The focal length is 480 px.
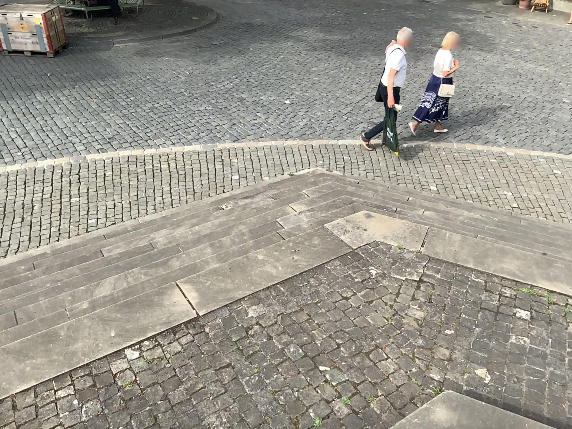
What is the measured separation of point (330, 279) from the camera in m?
3.08

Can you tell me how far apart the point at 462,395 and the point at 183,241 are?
2.62m

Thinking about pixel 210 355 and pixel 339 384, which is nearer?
pixel 339 384

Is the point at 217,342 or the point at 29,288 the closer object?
the point at 217,342

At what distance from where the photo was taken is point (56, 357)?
250 cm

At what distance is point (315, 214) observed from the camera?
4.16 meters

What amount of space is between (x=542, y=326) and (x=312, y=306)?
4.27 ft

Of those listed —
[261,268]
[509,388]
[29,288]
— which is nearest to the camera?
[509,388]

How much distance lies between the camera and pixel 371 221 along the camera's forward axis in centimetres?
371

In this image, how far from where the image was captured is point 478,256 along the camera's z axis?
3.23 m

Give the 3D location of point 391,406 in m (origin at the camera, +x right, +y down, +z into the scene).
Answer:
(0.52, 0.91, 2.29)

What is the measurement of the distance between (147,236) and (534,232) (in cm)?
354

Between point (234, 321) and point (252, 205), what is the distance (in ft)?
7.68

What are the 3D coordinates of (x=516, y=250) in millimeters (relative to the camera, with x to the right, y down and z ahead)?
(1661, 250, 3396)

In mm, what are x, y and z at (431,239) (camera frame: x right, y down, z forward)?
(1073, 173, 3436)

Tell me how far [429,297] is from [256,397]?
1243mm

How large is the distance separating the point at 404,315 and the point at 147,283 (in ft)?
5.53

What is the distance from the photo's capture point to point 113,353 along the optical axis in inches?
99.7

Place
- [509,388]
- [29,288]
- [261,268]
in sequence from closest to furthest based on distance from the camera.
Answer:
[509,388] < [261,268] < [29,288]

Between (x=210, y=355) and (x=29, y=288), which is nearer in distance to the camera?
(x=210, y=355)

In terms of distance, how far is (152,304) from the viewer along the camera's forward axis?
2895mm

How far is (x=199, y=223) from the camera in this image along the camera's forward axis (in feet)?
15.6

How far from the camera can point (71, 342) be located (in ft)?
8.63
